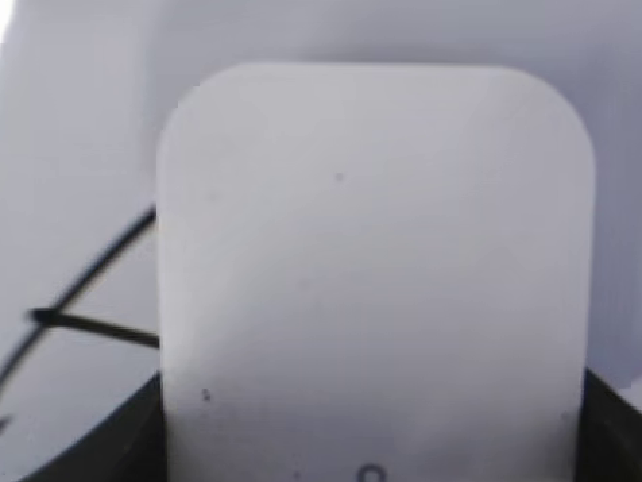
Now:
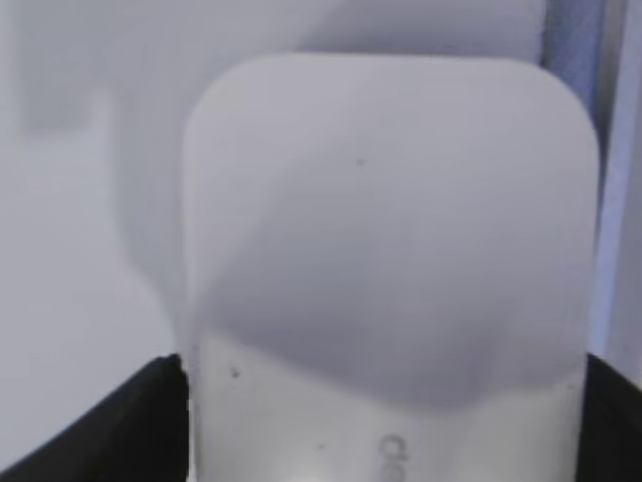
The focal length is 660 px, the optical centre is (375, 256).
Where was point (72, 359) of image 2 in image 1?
out of view
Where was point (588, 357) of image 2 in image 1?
on the gripper
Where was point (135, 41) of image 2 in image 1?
out of view
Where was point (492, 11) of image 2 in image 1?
out of view
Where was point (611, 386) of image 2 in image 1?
on the gripper
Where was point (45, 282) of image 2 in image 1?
out of view
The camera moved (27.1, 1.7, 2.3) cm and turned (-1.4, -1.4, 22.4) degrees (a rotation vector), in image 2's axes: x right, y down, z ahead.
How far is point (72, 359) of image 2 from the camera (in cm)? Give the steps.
In image 1: out of view, so can't triangulate
Estimated depth ≈ 13.4 cm
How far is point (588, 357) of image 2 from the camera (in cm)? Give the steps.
In image 1: it moves with the camera, so can't triangulate
Estimated depth ≈ 11.4 cm
